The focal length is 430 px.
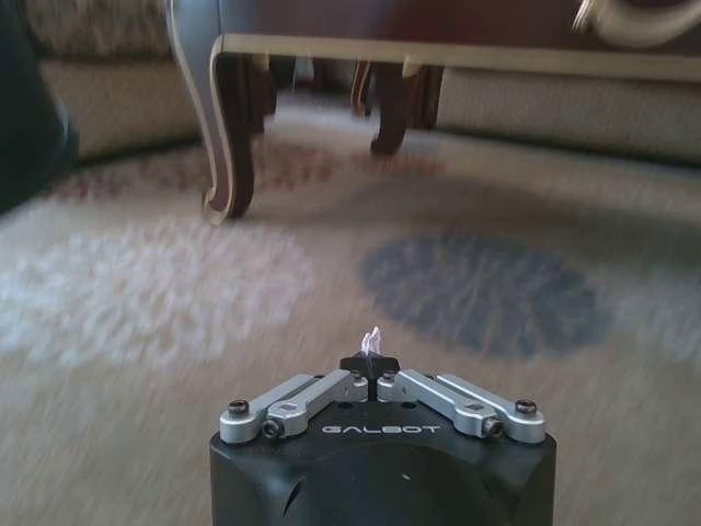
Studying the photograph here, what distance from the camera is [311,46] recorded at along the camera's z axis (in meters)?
0.62

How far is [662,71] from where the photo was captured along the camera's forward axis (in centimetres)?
43.6
